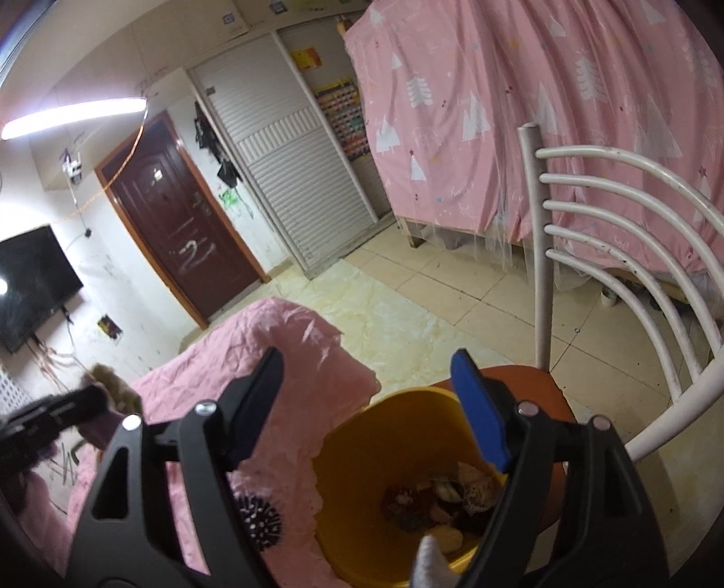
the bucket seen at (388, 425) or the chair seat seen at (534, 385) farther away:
the chair seat
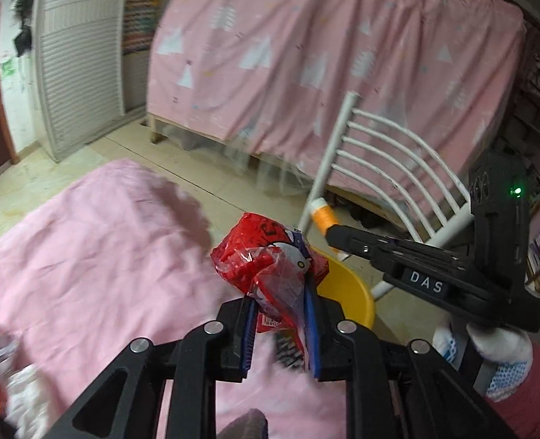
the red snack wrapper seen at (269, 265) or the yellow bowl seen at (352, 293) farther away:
the yellow bowl
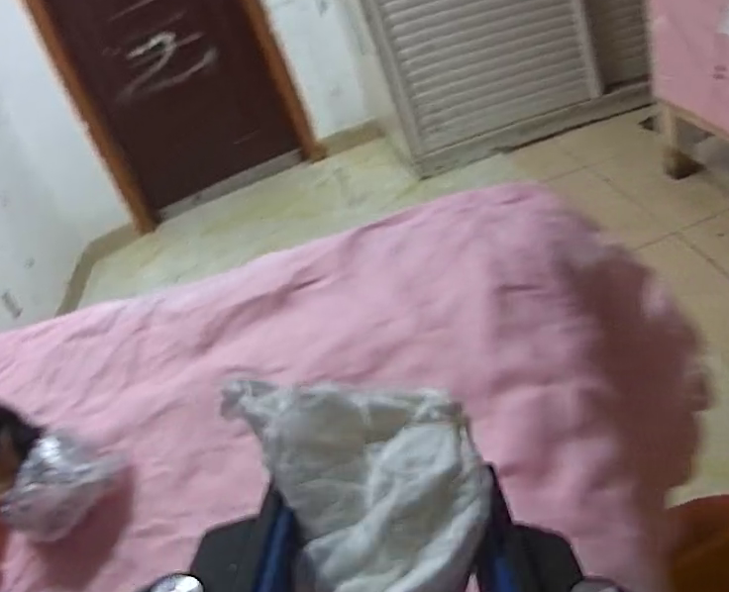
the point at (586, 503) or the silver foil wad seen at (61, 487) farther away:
the silver foil wad seen at (61, 487)
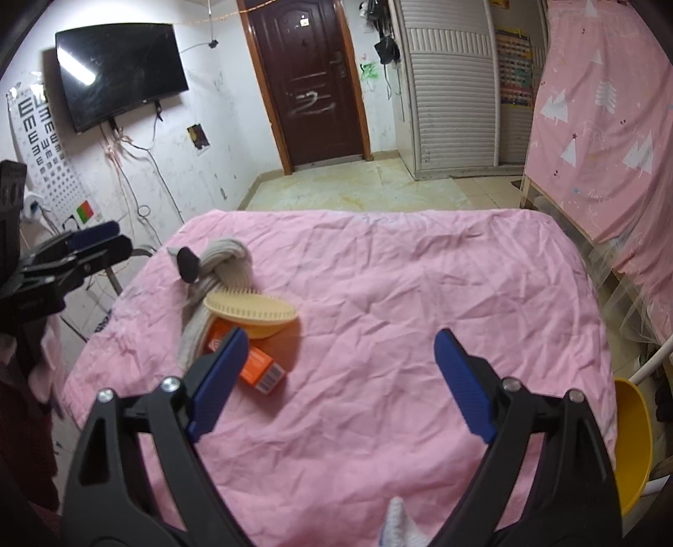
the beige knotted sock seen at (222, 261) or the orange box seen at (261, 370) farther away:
the beige knotted sock
